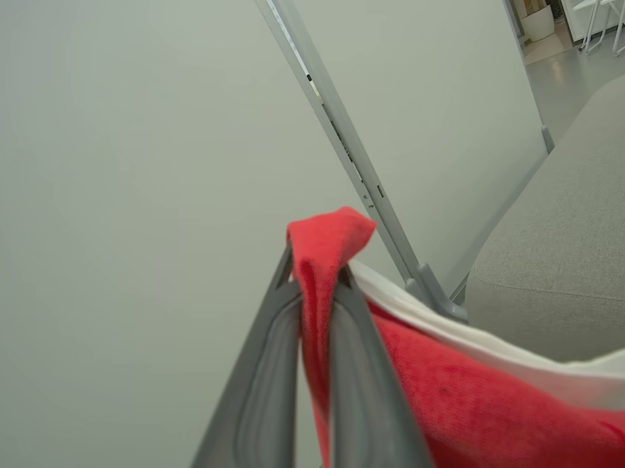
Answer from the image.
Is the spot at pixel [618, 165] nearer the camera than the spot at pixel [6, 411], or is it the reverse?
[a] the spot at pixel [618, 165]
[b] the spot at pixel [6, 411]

b

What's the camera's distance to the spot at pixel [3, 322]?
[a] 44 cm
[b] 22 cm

a

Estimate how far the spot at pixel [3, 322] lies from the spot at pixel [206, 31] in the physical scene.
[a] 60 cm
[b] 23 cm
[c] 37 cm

a

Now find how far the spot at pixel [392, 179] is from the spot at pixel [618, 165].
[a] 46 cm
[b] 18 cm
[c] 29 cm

a

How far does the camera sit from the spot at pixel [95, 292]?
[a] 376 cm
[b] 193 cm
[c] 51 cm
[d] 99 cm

c

